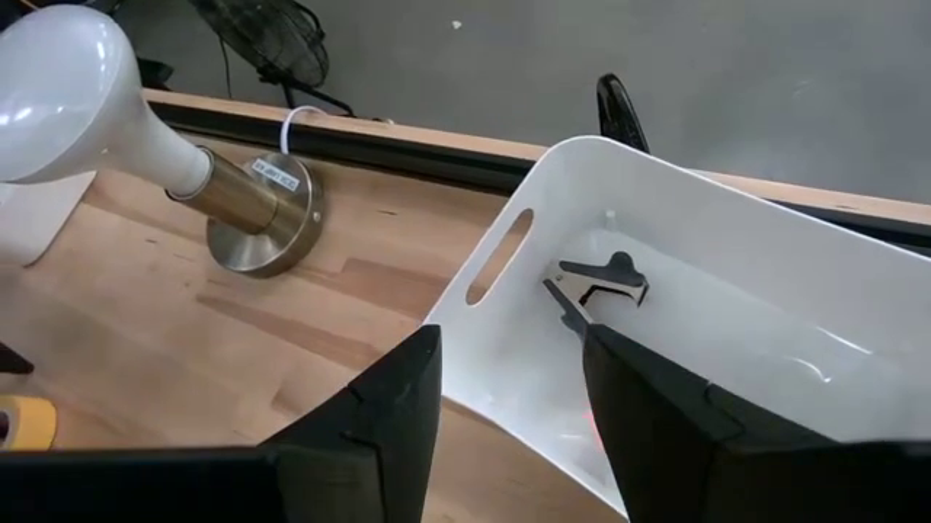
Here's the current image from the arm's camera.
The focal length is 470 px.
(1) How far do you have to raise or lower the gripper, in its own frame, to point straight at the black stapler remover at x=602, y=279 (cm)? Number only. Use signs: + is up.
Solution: -4.2
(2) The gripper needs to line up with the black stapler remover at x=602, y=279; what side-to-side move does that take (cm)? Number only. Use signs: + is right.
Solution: +5.8
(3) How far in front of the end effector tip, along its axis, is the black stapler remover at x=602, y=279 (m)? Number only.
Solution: 0.136
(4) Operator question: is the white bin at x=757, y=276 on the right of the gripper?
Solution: yes
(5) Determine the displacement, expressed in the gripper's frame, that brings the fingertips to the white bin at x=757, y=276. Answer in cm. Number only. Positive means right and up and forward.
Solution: (+12.7, -3.2, +11.5)
